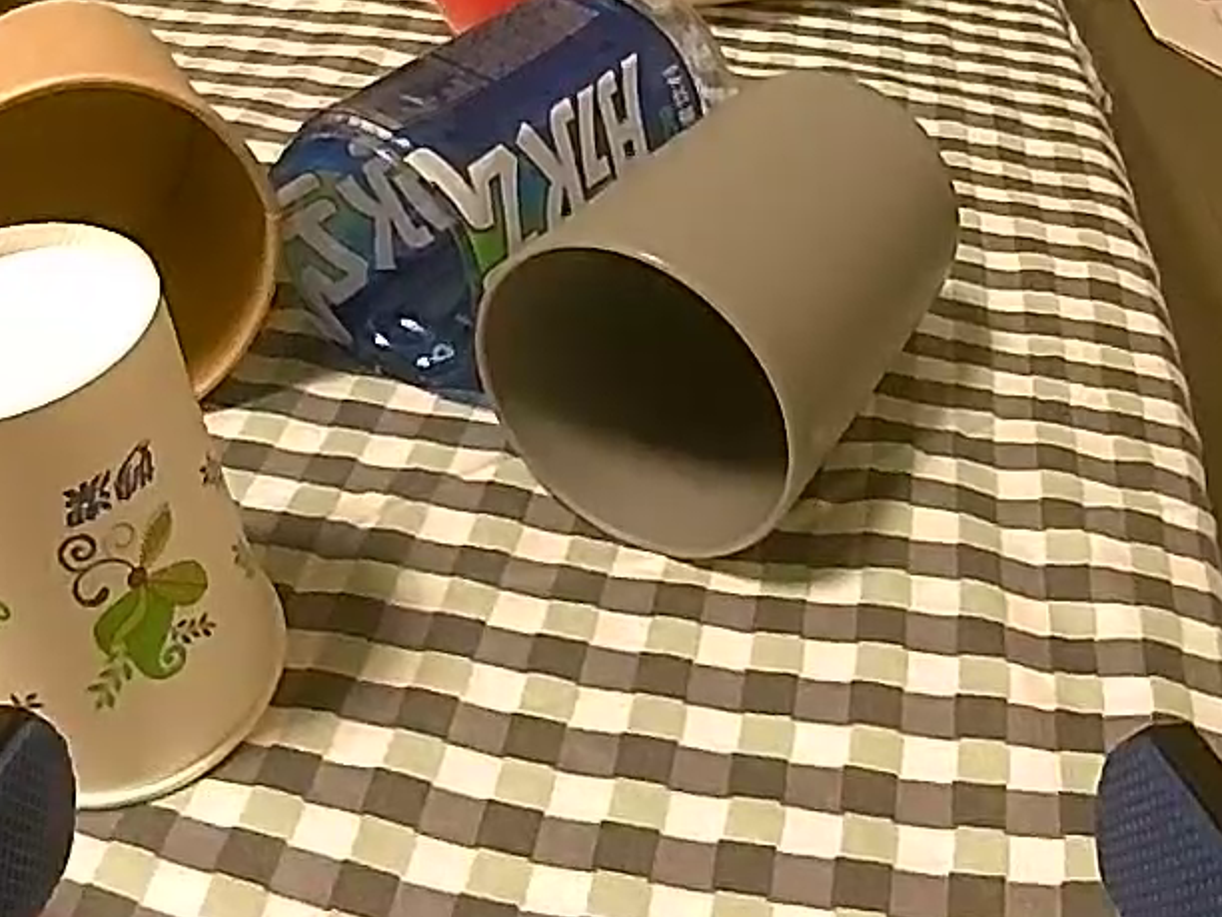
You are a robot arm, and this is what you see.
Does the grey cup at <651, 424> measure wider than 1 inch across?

Yes

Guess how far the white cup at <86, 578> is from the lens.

Around 17.4 centimetres

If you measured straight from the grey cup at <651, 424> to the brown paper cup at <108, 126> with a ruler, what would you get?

Around 17.0 centimetres

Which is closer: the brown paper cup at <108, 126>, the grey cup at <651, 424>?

The grey cup

